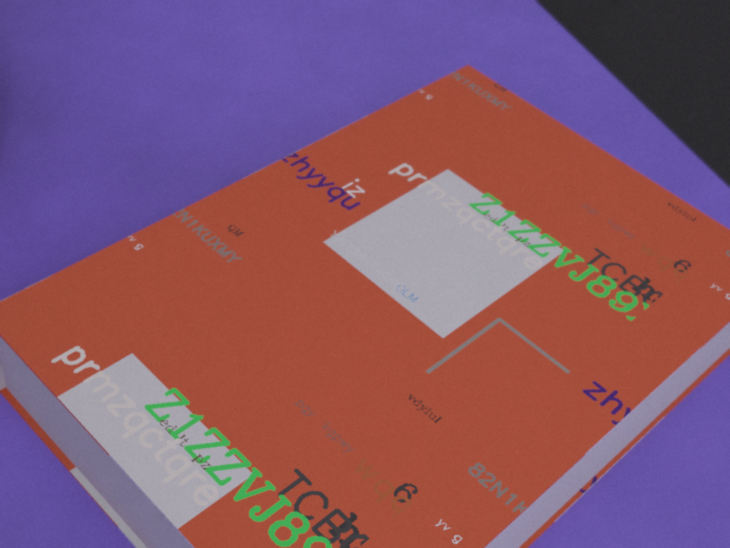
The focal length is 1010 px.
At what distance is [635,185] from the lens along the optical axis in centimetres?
33.8

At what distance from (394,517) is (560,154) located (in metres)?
0.157

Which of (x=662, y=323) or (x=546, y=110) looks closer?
(x=662, y=323)

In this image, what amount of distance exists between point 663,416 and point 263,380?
0.424ft

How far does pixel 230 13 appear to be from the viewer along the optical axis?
1.470 ft

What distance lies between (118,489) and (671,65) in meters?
1.585

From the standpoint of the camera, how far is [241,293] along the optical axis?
284mm

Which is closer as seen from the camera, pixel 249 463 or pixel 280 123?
pixel 249 463

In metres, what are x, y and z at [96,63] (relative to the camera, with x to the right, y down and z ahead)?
(-0.109, -0.085, 0.411)

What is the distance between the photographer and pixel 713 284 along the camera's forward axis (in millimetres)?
308

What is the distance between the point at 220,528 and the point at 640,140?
0.260 metres

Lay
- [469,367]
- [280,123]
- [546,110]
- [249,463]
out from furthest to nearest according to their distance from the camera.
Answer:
[546,110] > [280,123] > [469,367] > [249,463]

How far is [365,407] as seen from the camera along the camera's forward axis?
0.261m

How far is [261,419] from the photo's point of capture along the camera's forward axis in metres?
0.255

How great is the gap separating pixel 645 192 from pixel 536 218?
4.3cm

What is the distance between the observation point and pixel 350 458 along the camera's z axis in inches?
9.82

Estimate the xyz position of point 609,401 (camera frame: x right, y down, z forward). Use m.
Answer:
(0.066, 0.034, 0.271)

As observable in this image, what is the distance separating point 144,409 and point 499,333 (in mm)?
100

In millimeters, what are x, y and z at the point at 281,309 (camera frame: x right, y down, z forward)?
(-23, 10, 282)

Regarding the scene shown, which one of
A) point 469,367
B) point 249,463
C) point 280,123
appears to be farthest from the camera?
point 280,123

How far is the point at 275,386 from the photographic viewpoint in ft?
0.861

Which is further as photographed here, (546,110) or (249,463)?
(546,110)

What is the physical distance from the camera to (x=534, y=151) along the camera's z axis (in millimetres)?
346
